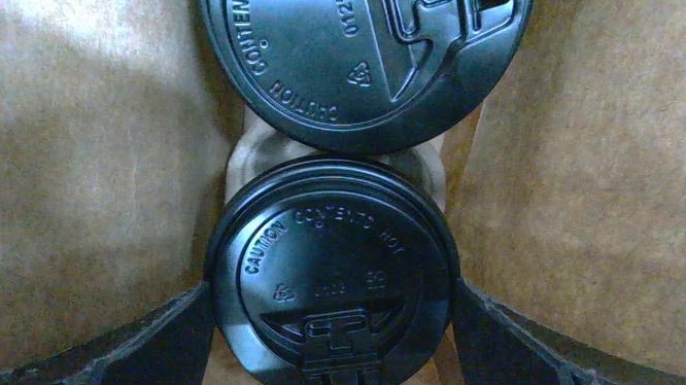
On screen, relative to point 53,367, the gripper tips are higher.
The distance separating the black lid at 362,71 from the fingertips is 7 cm.
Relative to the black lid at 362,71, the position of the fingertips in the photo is lower.
